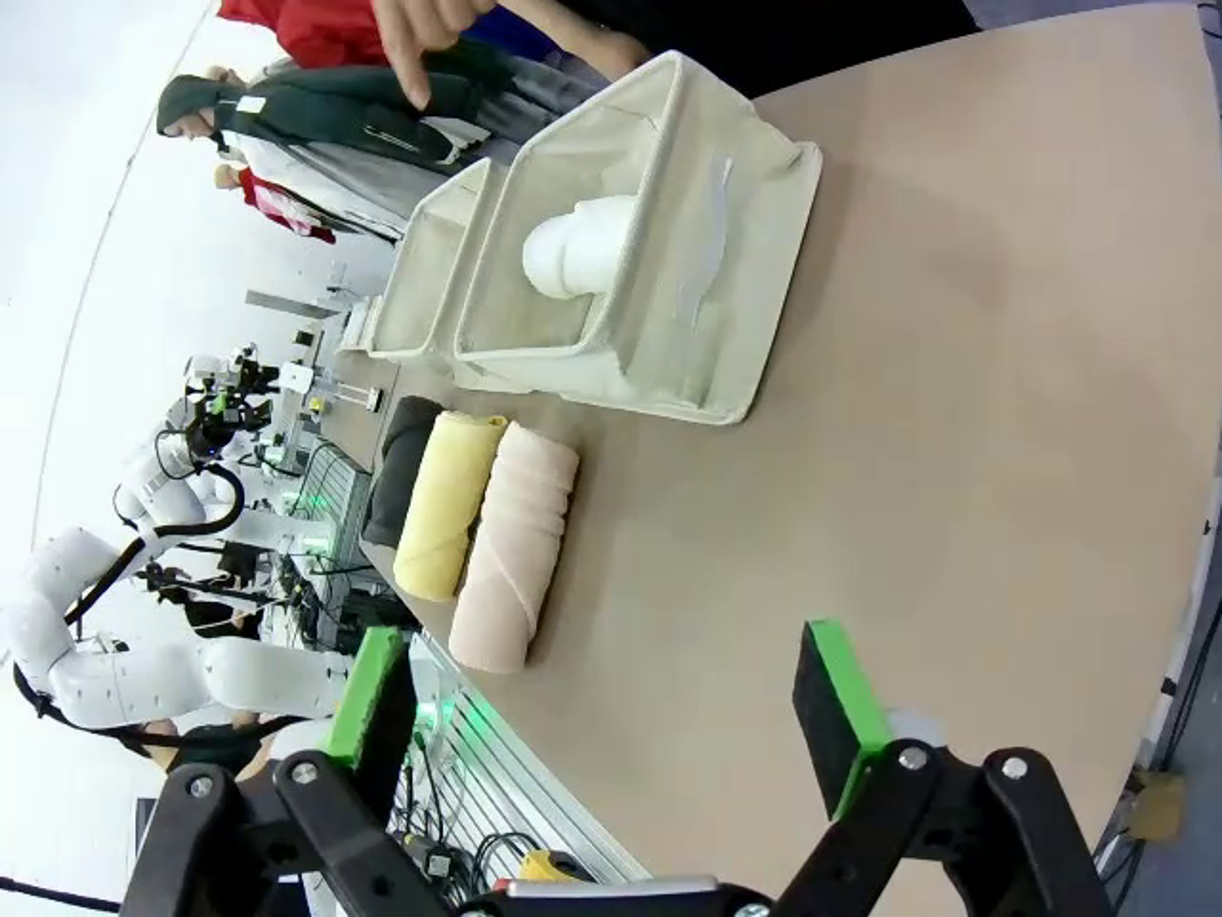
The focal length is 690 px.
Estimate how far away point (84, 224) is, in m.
3.970
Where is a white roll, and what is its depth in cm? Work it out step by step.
Pixel: (516, 553)
Edges: (484, 669), (544, 438)
Apparent span = √((544 − 484)² + (669 − 438)²) = 239 px
True span ≈ 20.8 cm
Depth = focal length × true span ÷ apparent span = 690 × 20.8 ÷ 239 = 60.1 cm
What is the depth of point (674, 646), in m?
0.465
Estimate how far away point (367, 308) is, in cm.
248.2
